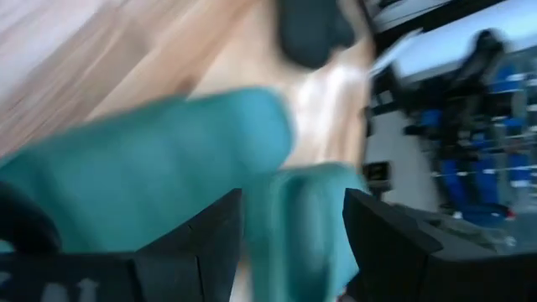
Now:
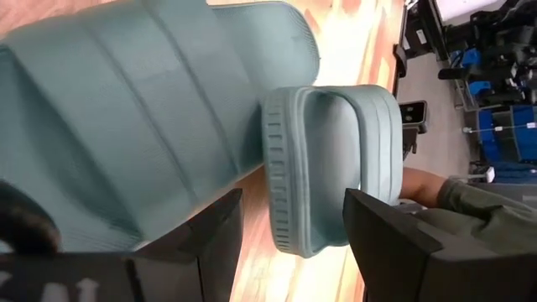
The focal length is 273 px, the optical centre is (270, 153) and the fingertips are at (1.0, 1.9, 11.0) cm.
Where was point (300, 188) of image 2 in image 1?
[277, 256]
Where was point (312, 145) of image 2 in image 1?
[288, 223]
